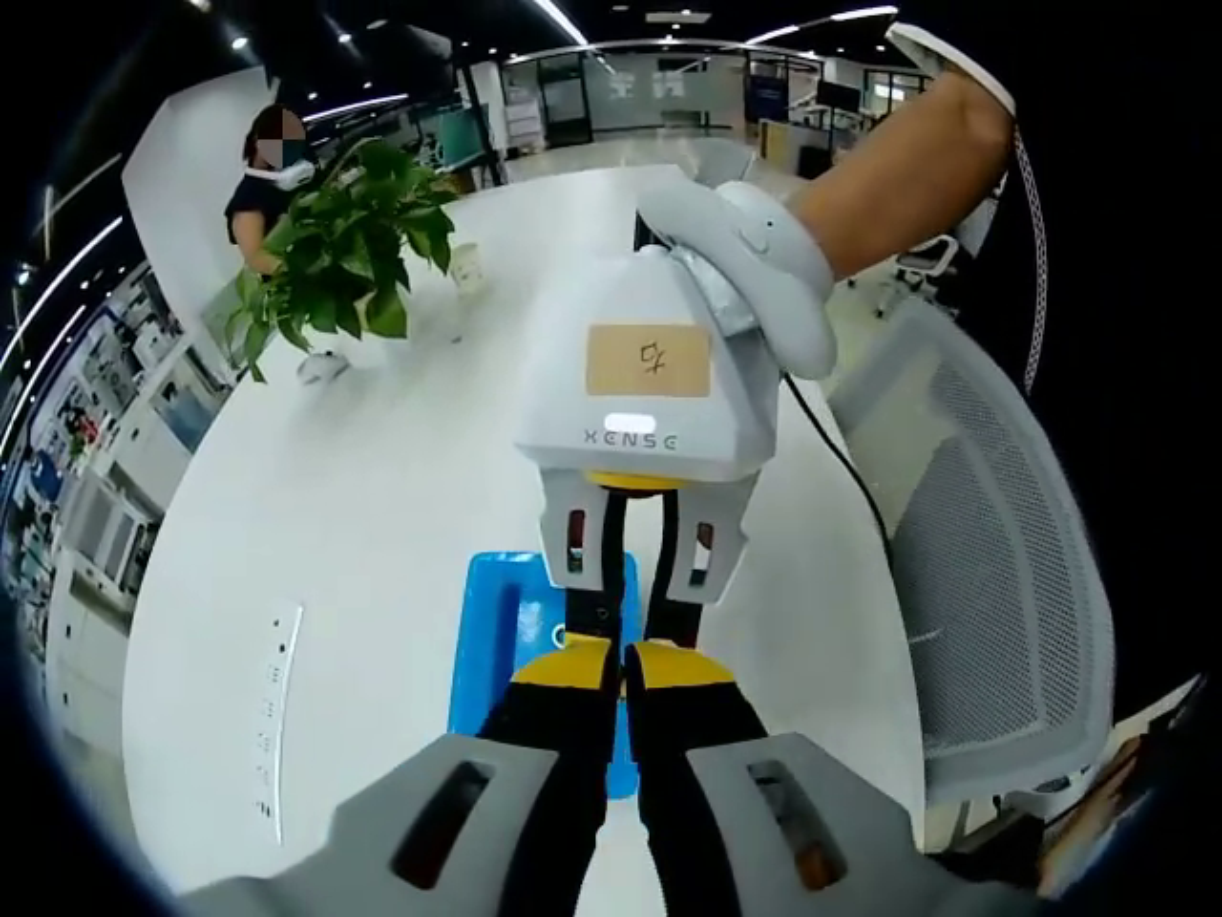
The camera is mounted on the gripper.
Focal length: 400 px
Q1. Assuming the tan label stays put, should the blue container at 510,625 be carried down or up in the picture to reach it?
A1. up

Q2. Destination is the blue container at 510,625. Moving the tan label there: closer to the camera or farther from the camera?
A2. farther

